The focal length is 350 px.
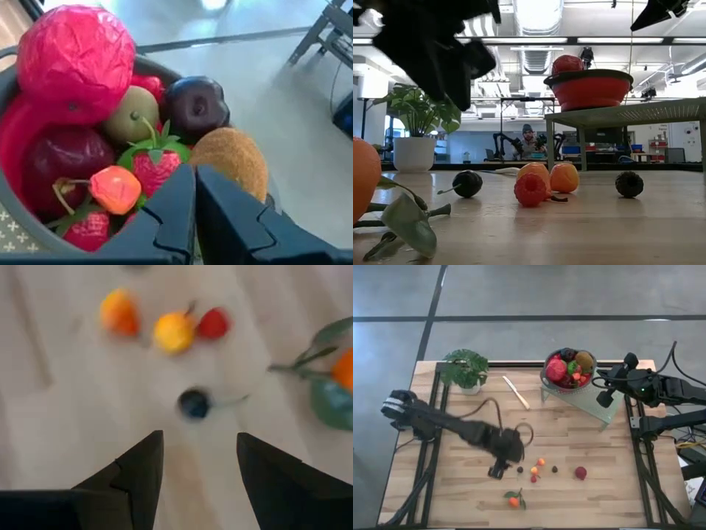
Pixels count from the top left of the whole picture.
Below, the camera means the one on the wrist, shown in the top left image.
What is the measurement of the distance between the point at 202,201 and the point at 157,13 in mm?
2774

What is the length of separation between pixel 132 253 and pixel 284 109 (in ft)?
8.363

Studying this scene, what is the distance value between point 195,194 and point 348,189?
235.0 centimetres

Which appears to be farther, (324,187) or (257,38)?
(257,38)

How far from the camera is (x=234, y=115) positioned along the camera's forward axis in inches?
86.96

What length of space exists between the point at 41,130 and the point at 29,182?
0.036 meters

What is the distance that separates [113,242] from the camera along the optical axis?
62 mm

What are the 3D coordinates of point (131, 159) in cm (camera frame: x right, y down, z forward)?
(-3.1, 1.9, 24.6)

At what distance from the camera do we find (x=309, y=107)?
263.5 cm

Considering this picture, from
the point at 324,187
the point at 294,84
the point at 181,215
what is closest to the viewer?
the point at 181,215

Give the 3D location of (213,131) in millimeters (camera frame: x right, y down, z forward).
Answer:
(26, -1, 245)

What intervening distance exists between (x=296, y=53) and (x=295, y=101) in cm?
58.2

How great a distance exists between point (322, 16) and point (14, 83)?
2.896 metres

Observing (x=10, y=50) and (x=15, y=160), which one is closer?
(x=15, y=160)

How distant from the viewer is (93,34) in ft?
0.719

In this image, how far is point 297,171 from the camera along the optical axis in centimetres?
209.0

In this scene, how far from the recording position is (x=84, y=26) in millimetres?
217

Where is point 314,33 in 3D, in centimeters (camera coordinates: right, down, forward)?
(111.0, -79.3, 281.6)

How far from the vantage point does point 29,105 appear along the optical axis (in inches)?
9.49

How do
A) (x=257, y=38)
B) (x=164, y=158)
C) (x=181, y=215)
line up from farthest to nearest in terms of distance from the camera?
(x=257, y=38), (x=164, y=158), (x=181, y=215)

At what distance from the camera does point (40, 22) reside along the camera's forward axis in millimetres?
216

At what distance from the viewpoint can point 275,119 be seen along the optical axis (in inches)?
92.70

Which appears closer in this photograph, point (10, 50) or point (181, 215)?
point (181, 215)
